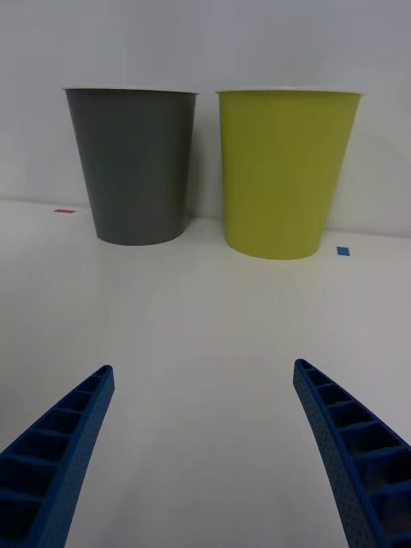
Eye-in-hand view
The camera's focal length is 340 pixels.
the surface at (120, 505) depth	20 cm
the surface at (189, 449) depth estimate	23 cm
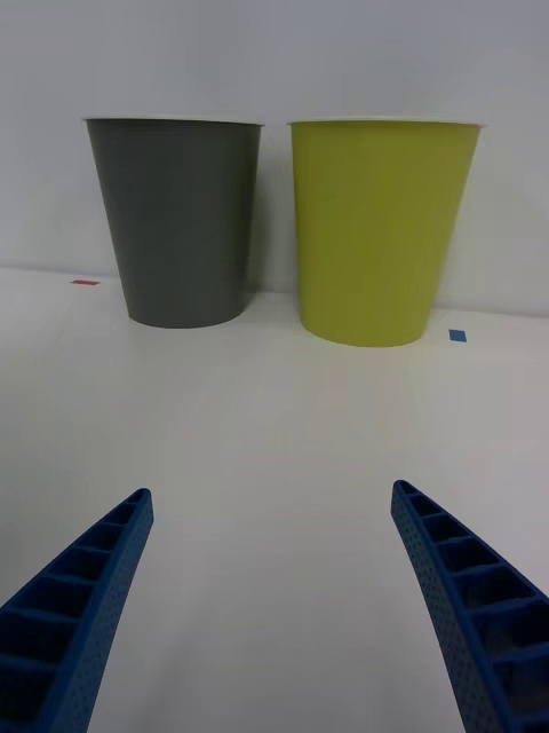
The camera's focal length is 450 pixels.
the surface at (18, 475) depth	31 cm
the surface at (152, 347) depth estimate	51 cm
